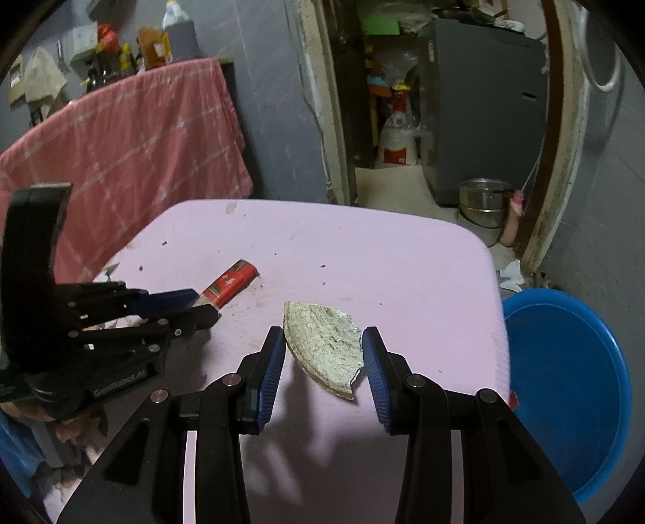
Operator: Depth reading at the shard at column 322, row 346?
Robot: 119 mm
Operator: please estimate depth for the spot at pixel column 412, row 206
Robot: 1068 mm
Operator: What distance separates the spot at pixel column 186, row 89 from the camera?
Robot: 359 mm
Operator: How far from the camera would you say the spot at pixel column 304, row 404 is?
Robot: 122 mm
